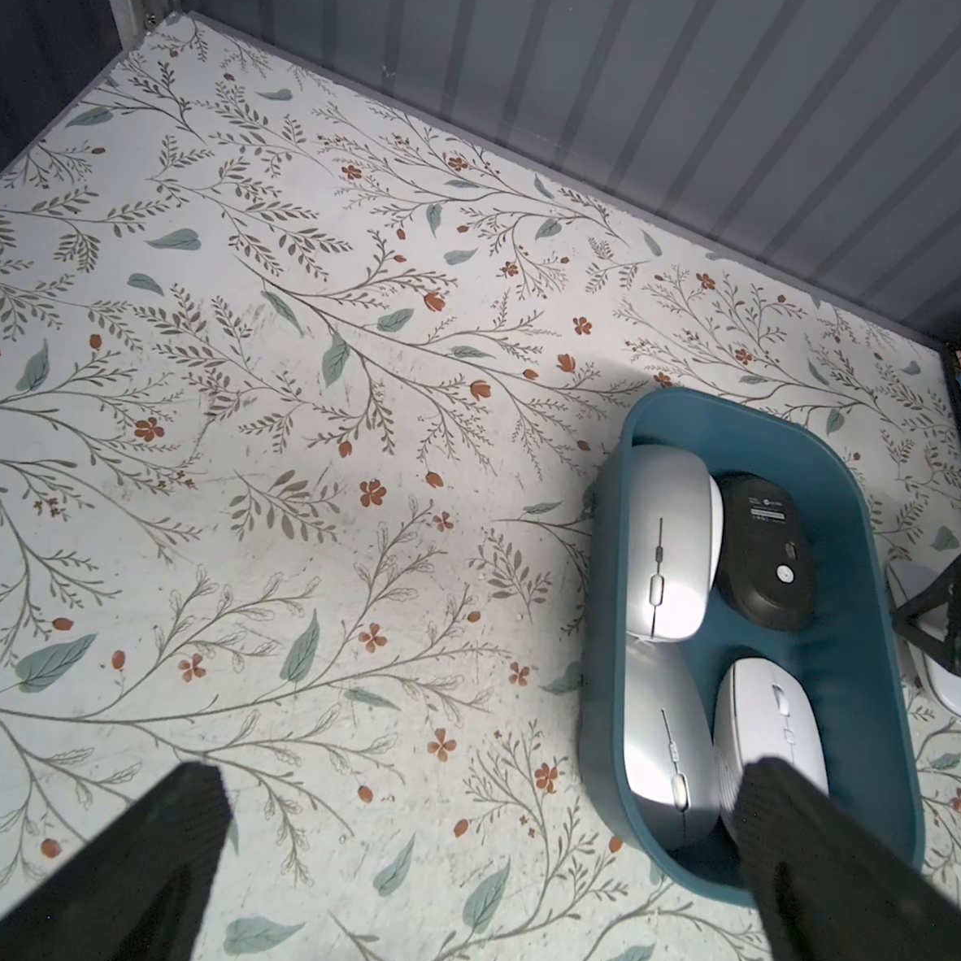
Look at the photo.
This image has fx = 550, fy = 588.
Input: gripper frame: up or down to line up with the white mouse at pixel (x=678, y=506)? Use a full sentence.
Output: To aim directly at the white mouse at pixel (x=678, y=506), the end effector must shift, in its own frame, down.
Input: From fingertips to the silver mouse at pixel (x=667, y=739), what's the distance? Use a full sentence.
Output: Right now, the silver mouse at pixel (x=667, y=739) is 22.7 cm from the gripper tips.
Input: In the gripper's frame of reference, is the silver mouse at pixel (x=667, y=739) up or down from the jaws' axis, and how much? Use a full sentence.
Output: The TCP, moving up or down in the gripper frame to center on the silver mouse at pixel (x=667, y=739), needs to go 15.4 cm down.
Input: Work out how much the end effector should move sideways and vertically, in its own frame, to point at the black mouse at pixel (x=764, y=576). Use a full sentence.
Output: To line the gripper up with the black mouse at pixel (x=764, y=576) in its own frame, it should move 17.8 cm right and 11.5 cm down.
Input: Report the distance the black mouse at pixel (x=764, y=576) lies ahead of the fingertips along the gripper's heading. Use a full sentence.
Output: The approach depth from the fingertips to the black mouse at pixel (x=764, y=576) is about 21.1 cm.
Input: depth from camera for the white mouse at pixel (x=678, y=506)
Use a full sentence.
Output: In this image, the depth of the white mouse at pixel (x=678, y=506) is roughly 30.9 cm.
